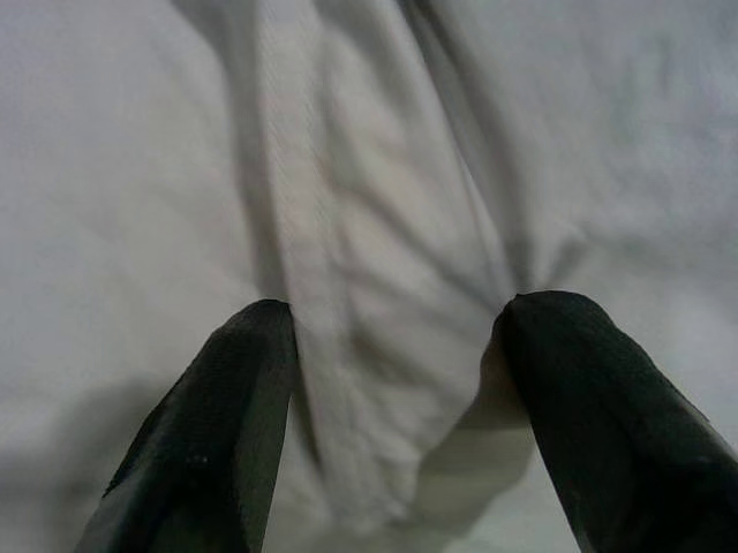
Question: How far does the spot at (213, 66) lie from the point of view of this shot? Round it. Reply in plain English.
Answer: The depth of the spot at (213, 66) is 10 centimetres.

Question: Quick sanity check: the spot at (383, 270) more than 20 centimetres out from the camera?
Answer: No

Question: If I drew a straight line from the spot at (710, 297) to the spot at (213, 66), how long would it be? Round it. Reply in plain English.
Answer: The spot at (213, 66) lies at a distance from the spot at (710, 297) of about 12 centimetres.

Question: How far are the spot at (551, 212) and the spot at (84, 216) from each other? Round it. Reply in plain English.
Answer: Measured point to point, the spot at (551, 212) and the spot at (84, 216) are 10 centimetres apart.

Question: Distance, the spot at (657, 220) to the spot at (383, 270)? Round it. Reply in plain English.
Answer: The spot at (383, 270) lies at a distance from the spot at (657, 220) of about 6 centimetres.

